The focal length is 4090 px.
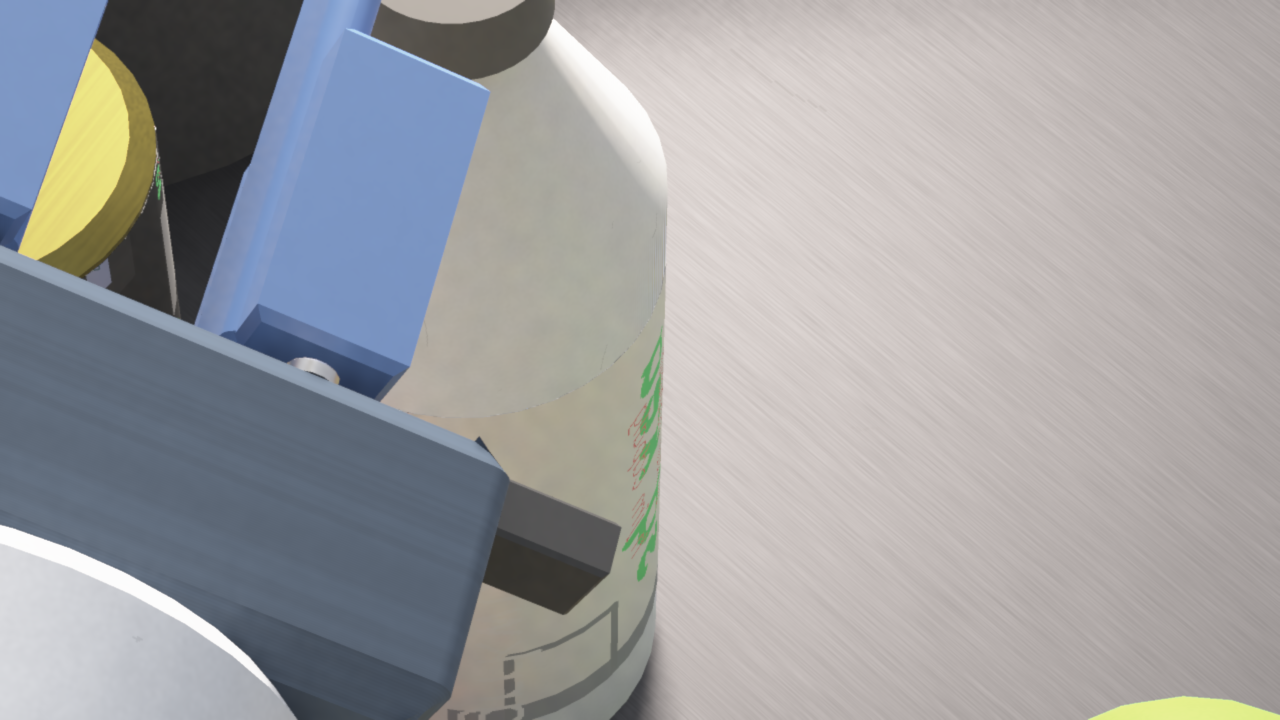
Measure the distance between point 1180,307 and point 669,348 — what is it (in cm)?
10.0

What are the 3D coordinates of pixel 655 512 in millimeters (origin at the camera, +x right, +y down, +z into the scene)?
(3, 26, 710)

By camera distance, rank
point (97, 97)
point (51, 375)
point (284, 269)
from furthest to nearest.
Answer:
1. point (97, 97)
2. point (284, 269)
3. point (51, 375)

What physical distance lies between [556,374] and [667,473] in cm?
13.3

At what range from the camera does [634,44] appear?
0.832m

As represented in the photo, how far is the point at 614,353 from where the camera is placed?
64.7 cm

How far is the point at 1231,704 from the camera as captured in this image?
0.674 m

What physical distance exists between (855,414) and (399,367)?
416 mm

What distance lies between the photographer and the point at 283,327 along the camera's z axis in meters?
0.365

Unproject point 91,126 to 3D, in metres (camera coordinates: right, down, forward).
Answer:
(-0.089, -0.038, 0.661)

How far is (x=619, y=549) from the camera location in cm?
69.6

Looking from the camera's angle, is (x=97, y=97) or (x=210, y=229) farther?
(x=210, y=229)

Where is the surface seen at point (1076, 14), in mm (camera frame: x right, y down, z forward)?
(89, -71, 838)

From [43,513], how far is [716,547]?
0.427 metres

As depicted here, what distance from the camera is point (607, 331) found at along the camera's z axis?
2.101 feet

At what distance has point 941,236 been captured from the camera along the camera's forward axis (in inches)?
31.64

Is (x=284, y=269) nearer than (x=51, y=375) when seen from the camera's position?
No

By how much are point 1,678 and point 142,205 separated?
0.339m

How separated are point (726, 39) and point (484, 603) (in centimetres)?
18.6

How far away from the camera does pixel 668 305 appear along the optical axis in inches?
31.22

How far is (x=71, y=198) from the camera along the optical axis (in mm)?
652

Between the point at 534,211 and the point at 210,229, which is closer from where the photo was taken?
the point at 534,211

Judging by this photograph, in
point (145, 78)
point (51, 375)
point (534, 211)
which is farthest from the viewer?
point (145, 78)
